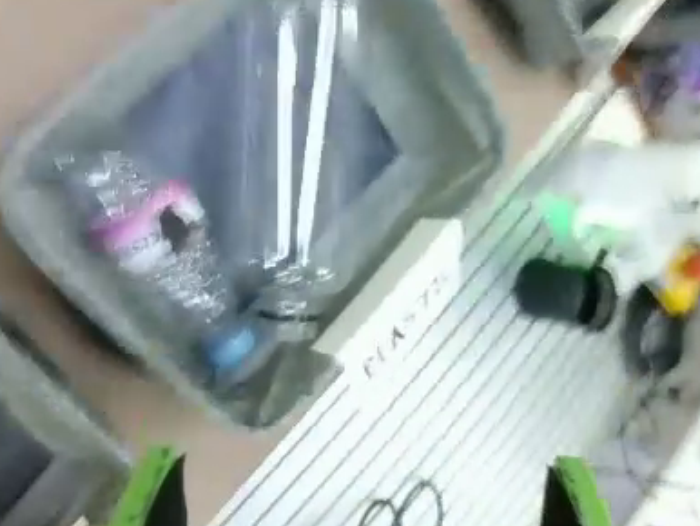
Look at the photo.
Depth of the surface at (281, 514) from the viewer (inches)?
Approximately 25.9 in.
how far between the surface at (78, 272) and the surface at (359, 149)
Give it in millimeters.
It comes to 250 mm.
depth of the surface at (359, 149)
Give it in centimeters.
Maybe 49.1 cm.
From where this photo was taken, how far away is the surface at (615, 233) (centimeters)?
It's 78.5 cm away.
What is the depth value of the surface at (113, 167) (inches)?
15.2 in or so.
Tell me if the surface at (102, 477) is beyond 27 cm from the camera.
yes
